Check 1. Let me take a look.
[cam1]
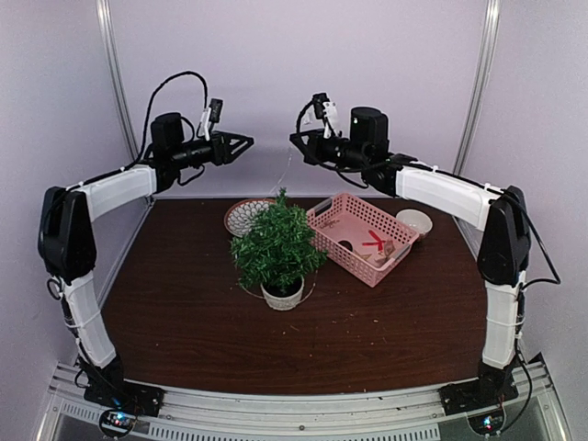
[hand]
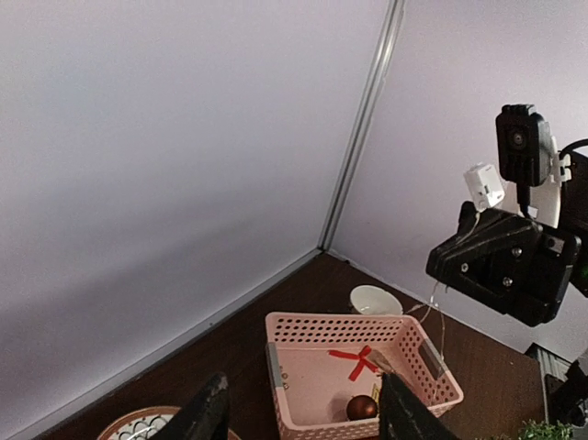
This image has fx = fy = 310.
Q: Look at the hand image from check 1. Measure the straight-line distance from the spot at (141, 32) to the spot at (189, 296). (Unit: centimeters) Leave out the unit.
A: 40.3
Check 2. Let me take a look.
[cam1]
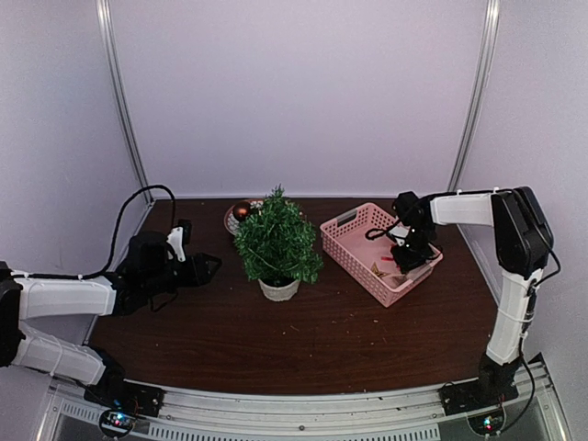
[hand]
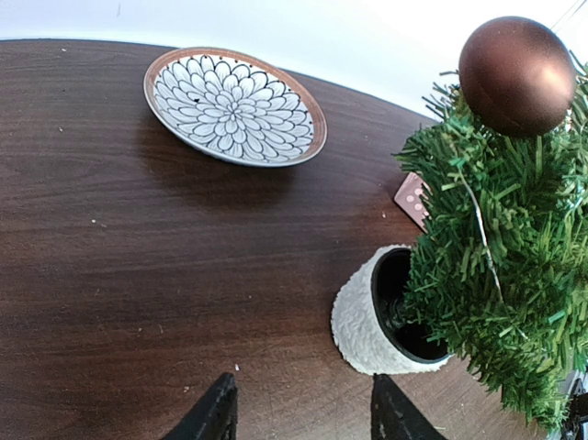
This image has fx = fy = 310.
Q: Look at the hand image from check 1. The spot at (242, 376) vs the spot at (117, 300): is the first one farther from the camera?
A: yes
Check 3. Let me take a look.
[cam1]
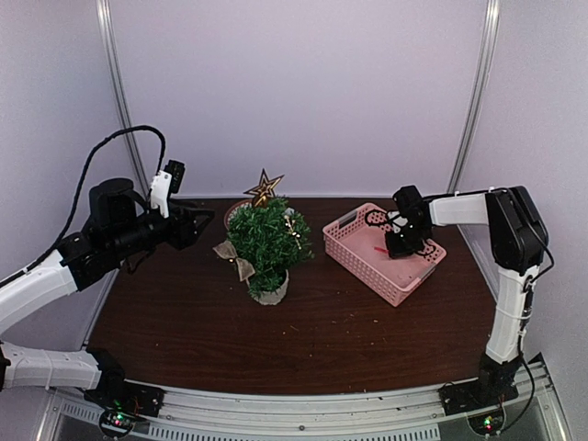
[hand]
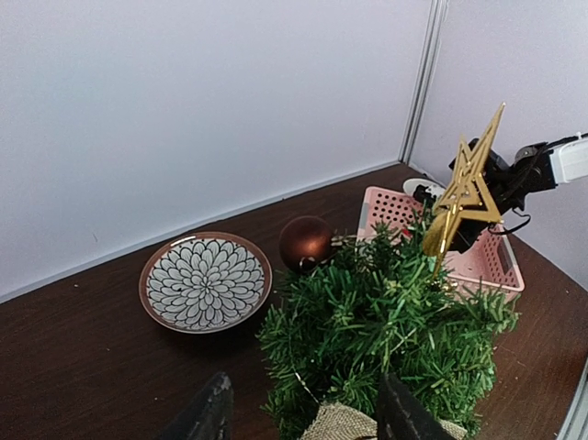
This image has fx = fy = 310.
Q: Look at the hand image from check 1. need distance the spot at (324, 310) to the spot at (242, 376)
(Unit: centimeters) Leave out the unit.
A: 25.7
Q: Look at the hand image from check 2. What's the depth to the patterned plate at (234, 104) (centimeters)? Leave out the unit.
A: 33.0
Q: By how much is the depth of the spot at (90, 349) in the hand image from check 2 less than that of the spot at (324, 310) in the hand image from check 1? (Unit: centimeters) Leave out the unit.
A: 50.2
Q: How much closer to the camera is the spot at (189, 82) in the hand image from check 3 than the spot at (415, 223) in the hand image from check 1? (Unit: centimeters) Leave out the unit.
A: 33.0
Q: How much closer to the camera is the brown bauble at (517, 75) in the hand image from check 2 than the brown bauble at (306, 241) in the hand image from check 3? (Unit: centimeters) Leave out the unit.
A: 16.0
